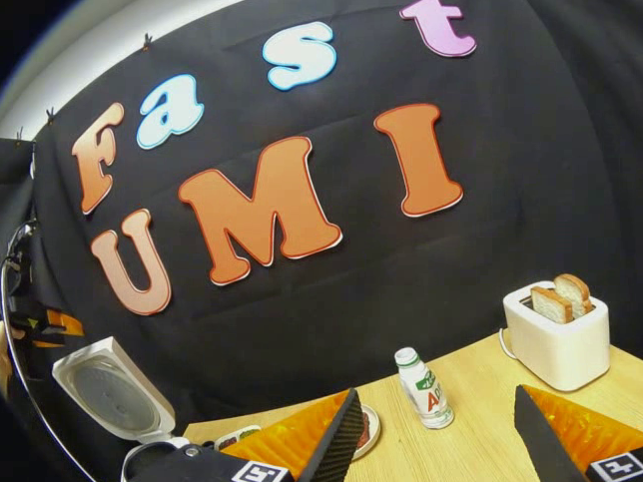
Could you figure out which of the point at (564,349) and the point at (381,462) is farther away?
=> point at (381,462)
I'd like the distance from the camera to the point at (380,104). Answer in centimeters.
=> 72.8
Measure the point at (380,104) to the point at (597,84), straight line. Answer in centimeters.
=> 64.3
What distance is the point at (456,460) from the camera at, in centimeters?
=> 34.1
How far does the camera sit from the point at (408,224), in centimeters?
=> 76.5
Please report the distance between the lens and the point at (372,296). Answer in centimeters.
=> 79.6
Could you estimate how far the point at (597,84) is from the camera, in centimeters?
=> 55.3
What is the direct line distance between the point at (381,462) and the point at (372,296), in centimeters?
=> 46.7
